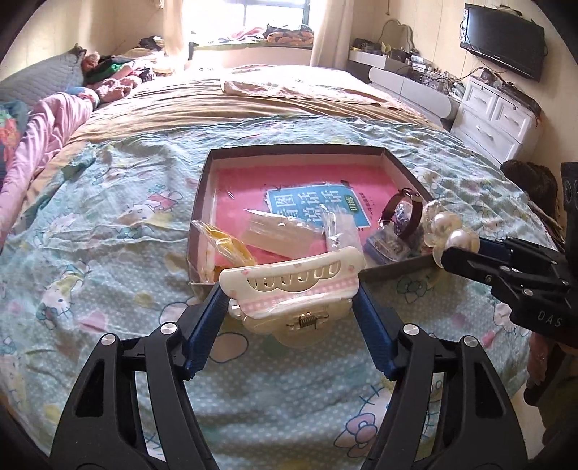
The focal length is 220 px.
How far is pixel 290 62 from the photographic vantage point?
7.048 ft

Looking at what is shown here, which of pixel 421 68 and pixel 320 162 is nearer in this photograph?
pixel 320 162

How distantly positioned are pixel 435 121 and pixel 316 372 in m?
1.753

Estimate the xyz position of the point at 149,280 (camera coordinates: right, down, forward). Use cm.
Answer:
(-14.2, 5.0, 19.3)

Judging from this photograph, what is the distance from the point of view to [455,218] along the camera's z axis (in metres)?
0.137

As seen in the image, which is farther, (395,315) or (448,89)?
(448,89)

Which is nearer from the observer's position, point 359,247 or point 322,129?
point 359,247

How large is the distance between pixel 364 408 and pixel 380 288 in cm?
12.1

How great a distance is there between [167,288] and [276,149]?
0.251m

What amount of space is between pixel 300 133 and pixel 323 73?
1122 mm

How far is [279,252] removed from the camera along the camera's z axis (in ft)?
0.740

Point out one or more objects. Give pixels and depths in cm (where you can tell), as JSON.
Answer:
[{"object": "teal cartoon-print bedspread", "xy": [109, 253], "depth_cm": 20.4}, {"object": "shallow grey box", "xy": [202, 202], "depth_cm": 24.5}, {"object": "wall television", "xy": [502, 40]}]

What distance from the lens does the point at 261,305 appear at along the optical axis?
3.83 inches

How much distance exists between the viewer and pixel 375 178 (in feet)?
1.133

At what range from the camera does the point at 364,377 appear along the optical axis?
146 millimetres

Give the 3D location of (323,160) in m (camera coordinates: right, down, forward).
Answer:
(0.057, -0.117, 0.356)

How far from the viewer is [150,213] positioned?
252mm

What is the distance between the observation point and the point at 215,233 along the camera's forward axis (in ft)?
0.599
